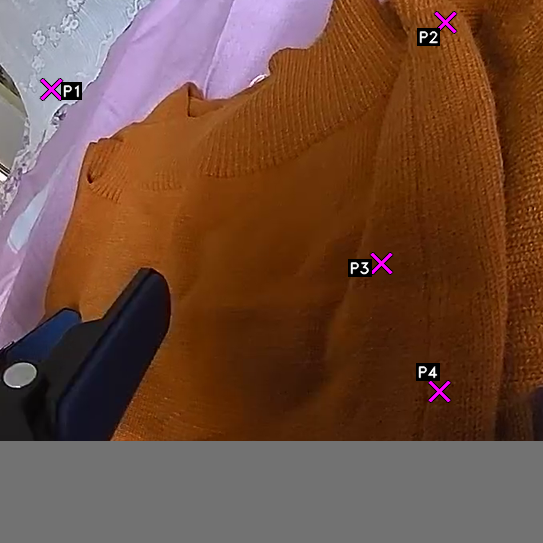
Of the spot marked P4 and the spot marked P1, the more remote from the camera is the spot marked P1.
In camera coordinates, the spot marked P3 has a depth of one hundred six millimetres.
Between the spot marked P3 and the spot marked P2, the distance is sixty-six millimetres.
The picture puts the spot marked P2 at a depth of one hundred seventeen millimetres.
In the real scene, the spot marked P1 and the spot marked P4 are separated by one thousand seventeen millimetres, point to point.
